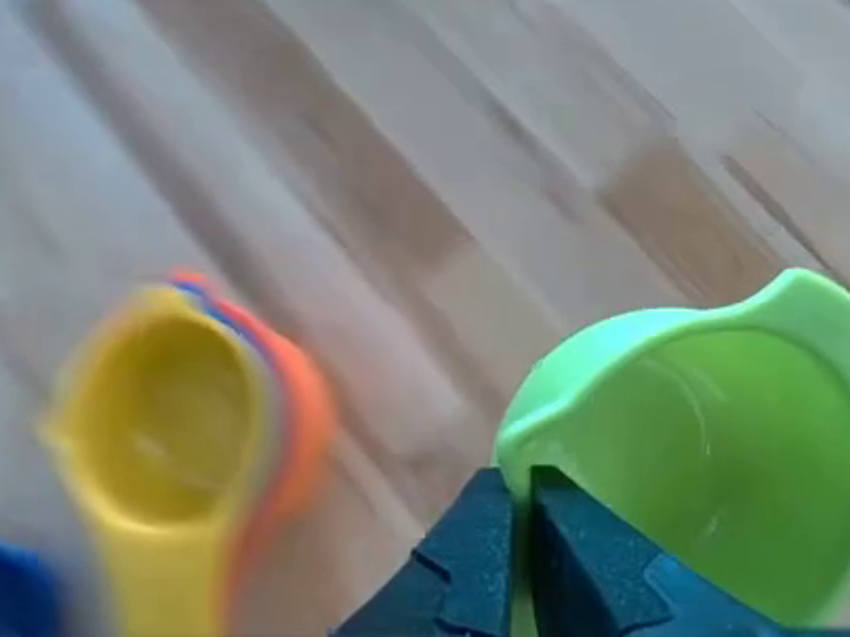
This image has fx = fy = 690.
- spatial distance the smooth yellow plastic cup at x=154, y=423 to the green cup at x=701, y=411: 18.7 centimetres
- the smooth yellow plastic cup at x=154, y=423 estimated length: 9.9 centimetres
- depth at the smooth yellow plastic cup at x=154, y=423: 23.8 centimetres
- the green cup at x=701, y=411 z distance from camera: 12.9 centimetres
